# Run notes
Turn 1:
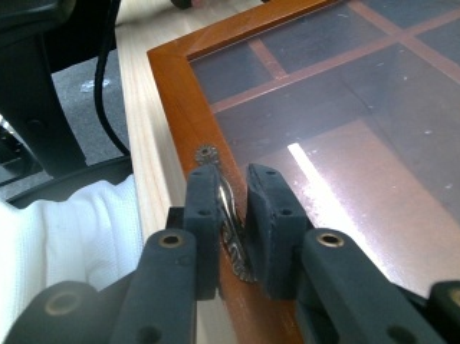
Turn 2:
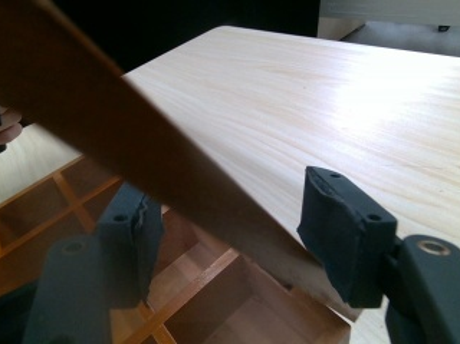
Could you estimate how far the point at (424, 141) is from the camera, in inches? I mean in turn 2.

11.3

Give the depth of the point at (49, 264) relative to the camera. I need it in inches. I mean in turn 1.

10.2

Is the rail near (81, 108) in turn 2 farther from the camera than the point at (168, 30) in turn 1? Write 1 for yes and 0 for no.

0

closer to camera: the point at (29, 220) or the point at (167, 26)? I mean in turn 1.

point at (29, 220)

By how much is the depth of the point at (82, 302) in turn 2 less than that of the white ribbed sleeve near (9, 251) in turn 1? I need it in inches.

7.5

